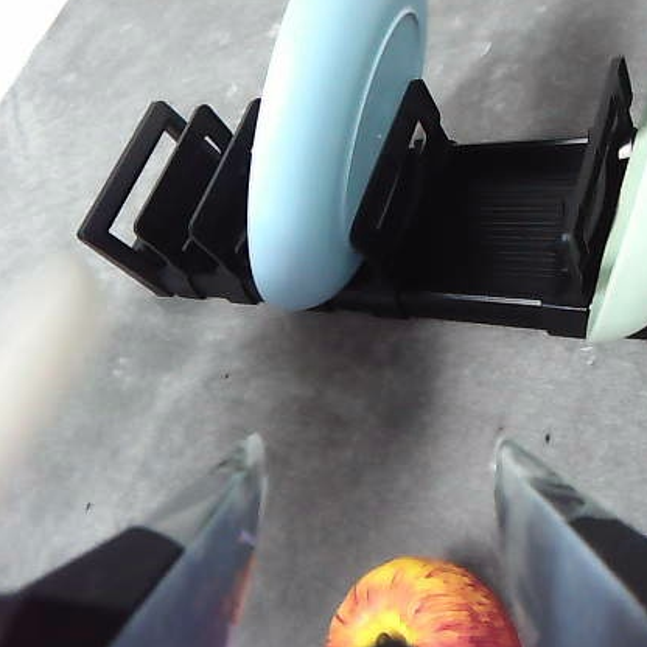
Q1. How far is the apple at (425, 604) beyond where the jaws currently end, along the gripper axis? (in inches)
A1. 3.4in.

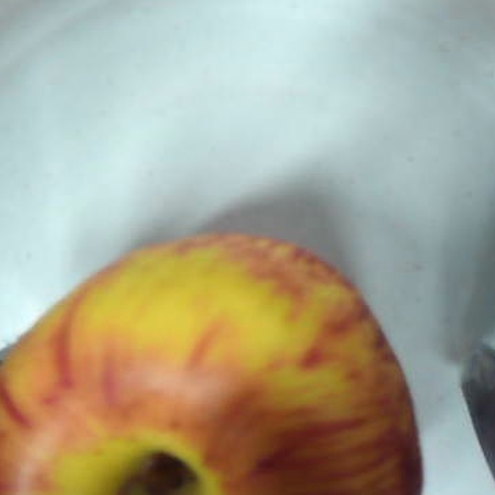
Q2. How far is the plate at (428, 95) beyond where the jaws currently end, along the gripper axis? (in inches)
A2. 0.4in.

